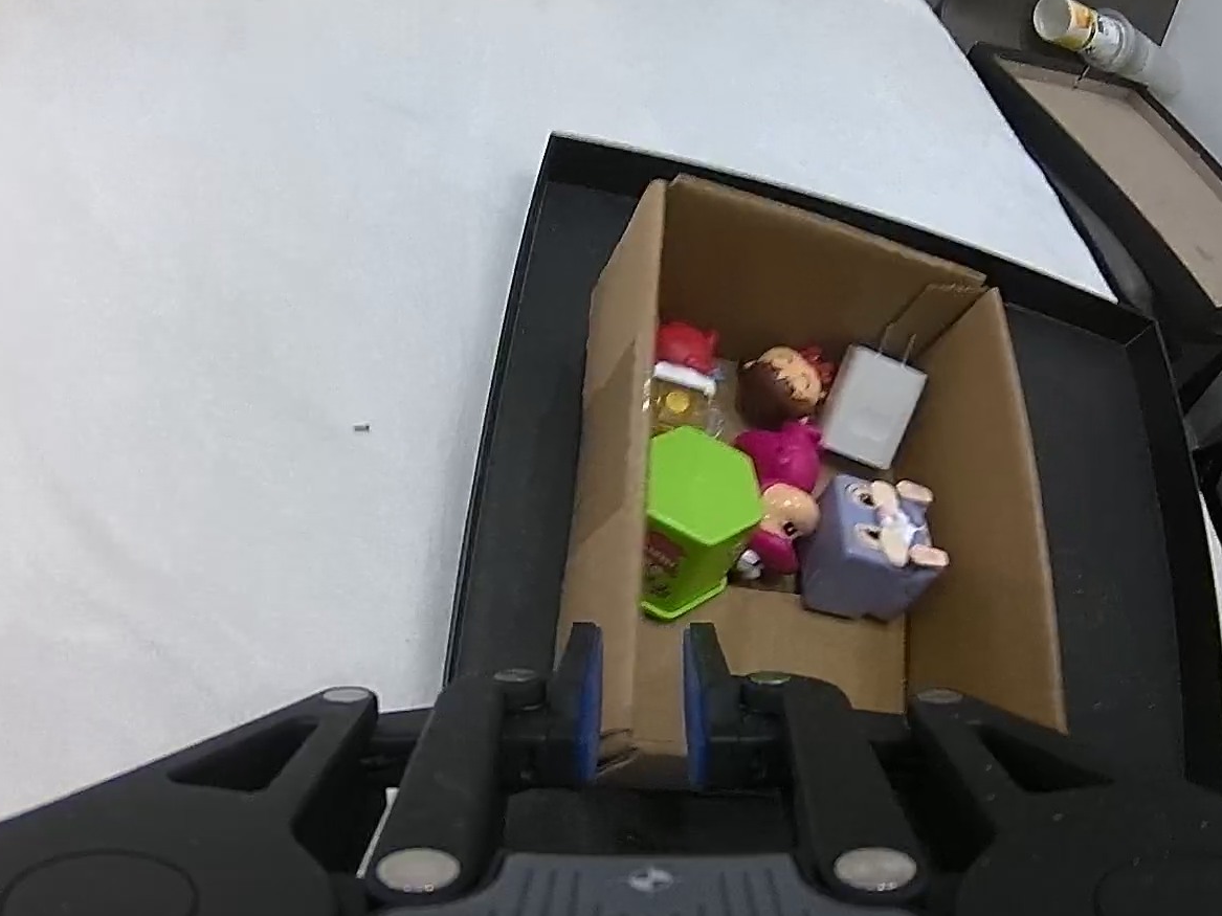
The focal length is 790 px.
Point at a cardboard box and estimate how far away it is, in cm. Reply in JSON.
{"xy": [971, 511], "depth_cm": 29.6}
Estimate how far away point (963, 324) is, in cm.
32.4
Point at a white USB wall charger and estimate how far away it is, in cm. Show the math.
Position in the image: (874, 415)
Opposite edges: (847, 458), (890, 358)
Size in the image = sqrt((890 - 847)^2 + (458 - 358)^2) = 109 px
Actual size ≈ 4.8 cm
Distance from the camera = focal length * actual size / size in the image = 790 * 4.8 / 109 = 34.8 cm
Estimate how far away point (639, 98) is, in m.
0.463
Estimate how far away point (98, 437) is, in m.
0.274
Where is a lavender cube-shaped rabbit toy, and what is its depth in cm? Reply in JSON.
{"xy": [871, 557], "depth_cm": 28.9}
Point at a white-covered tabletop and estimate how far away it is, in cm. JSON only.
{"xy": [185, 278], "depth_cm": 32.0}
